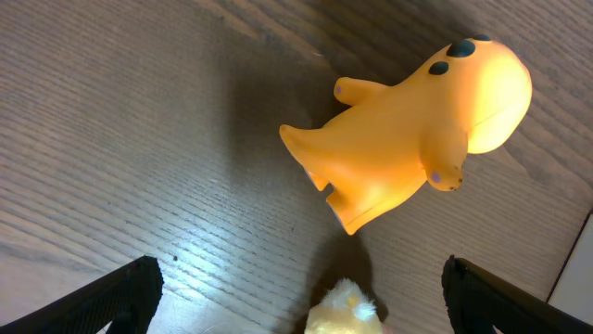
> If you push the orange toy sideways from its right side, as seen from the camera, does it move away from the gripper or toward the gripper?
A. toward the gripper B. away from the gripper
A
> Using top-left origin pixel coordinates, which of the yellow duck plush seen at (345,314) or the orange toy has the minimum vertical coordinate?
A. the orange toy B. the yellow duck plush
A
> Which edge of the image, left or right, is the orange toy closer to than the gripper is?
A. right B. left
A
